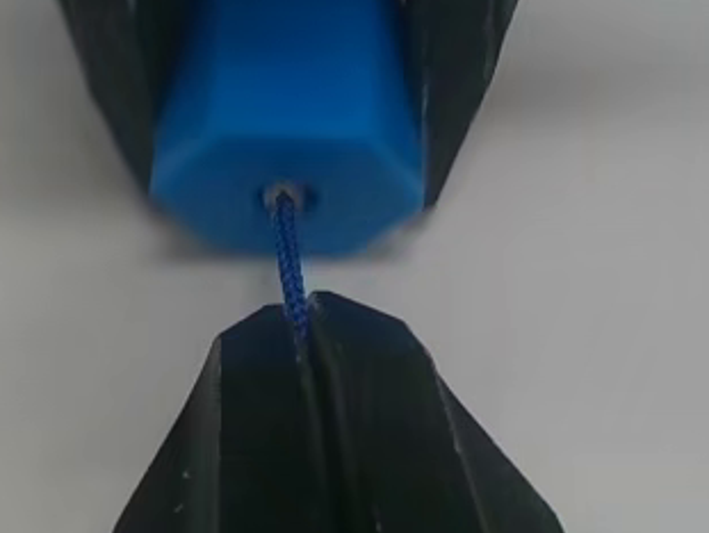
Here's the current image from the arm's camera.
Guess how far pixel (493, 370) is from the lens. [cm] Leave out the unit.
11.2
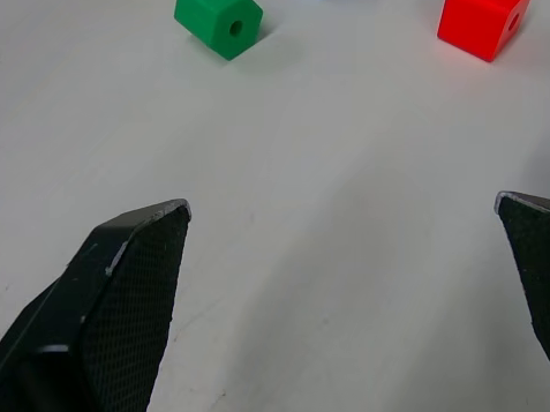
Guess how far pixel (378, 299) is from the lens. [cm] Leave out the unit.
14.9
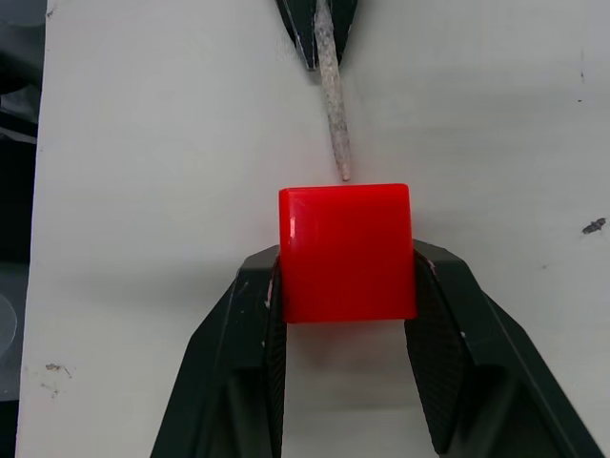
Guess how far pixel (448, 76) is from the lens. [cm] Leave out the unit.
11.4
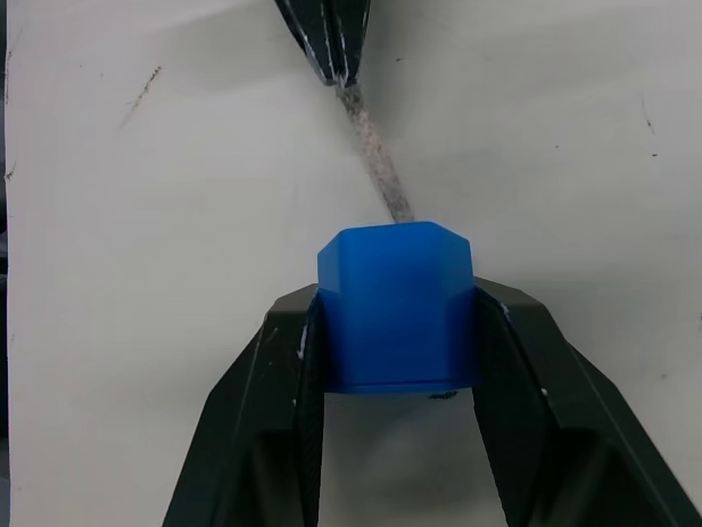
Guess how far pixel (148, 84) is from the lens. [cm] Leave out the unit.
13.0
